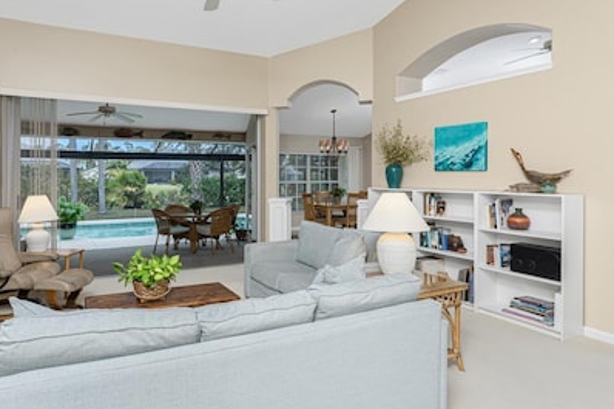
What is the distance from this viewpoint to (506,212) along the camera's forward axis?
466 centimetres

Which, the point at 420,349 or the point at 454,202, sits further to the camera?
the point at 454,202

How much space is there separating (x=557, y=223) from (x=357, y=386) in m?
3.17

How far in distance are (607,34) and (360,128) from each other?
24.9ft

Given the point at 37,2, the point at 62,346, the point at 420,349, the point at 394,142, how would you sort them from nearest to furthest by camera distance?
1. the point at 62,346
2. the point at 420,349
3. the point at 37,2
4. the point at 394,142

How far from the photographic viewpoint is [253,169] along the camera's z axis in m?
7.30

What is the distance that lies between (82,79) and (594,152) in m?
5.50

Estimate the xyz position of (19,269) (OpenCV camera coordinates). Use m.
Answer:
(-2.87, 0.65, 4.07)

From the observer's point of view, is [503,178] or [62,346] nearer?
[62,346]

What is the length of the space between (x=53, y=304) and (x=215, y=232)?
3.57 metres

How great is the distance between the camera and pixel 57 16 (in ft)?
15.7

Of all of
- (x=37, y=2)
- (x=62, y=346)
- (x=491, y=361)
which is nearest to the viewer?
(x=62, y=346)

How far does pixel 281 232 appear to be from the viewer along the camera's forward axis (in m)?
6.95

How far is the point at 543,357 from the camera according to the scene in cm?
369

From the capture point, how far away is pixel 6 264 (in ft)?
13.6

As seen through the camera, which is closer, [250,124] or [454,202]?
[454,202]

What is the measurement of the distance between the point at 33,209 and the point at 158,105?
2.29m

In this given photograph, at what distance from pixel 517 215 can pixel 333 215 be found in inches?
170

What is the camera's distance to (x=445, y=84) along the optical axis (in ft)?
28.7

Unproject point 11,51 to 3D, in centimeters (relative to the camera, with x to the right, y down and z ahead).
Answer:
(-352, -182, 470)

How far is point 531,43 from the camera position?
6.44m

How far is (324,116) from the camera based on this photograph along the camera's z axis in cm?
1033

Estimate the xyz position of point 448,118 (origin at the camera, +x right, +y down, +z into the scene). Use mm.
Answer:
(1559, -999, 5255)
